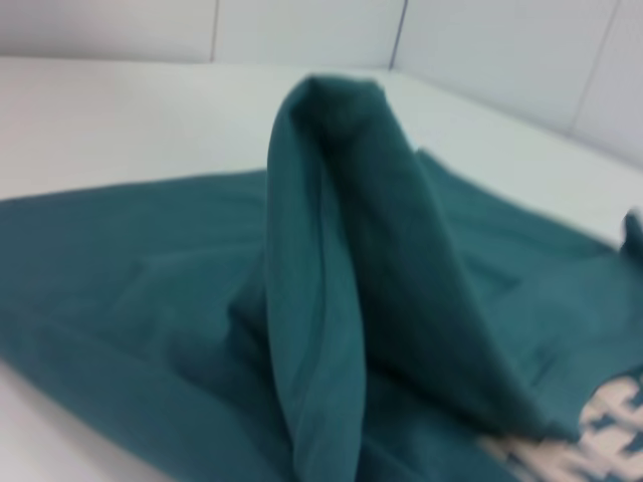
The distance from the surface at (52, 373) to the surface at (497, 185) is 52.5 cm.
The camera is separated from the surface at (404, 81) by 111.2 cm.
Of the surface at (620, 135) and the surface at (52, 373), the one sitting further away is the surface at (620, 135).
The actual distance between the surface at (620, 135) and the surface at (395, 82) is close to 38.2 cm.
